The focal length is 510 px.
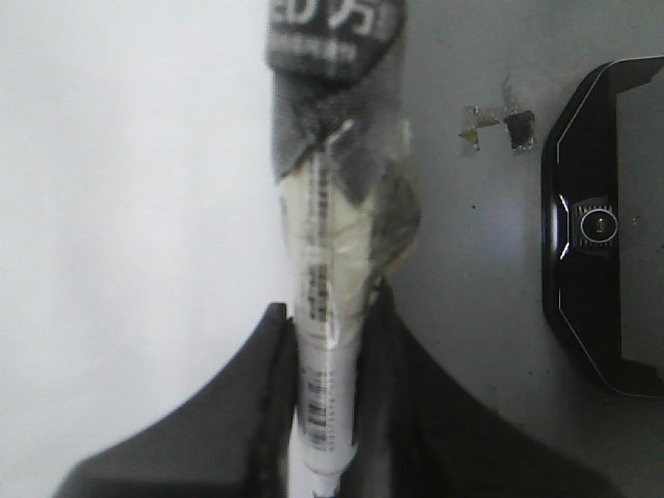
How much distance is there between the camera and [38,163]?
254 mm

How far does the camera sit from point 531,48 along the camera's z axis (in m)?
0.95

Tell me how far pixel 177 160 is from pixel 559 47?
0.86 m

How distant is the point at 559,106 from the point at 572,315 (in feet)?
1.23

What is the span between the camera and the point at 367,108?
0.266 ft

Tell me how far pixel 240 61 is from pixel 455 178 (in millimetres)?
719

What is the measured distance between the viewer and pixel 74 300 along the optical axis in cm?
26.2

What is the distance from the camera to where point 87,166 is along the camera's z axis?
0.875ft

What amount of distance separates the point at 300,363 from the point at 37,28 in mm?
237

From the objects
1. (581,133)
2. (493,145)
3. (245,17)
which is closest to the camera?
(245,17)

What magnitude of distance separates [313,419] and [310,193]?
0.06m

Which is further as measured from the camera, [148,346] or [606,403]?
[606,403]

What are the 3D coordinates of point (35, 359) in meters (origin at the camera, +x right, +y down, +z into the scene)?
(-0.145, 0.065, 0.251)

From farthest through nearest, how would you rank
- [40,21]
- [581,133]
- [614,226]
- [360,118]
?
[581,133], [614,226], [40,21], [360,118]

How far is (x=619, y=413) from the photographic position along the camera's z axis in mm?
885

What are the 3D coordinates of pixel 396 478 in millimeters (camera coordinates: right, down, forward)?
(9, 36, 74)

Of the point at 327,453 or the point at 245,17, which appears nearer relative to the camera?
the point at 327,453

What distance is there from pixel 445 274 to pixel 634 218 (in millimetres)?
345

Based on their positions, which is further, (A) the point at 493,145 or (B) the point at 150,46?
(A) the point at 493,145

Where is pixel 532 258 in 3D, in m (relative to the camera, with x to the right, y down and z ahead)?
(0.364, 0.060, 0.931)

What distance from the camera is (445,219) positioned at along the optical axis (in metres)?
0.98

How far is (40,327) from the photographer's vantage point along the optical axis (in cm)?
25.3

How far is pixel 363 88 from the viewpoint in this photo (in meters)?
0.08
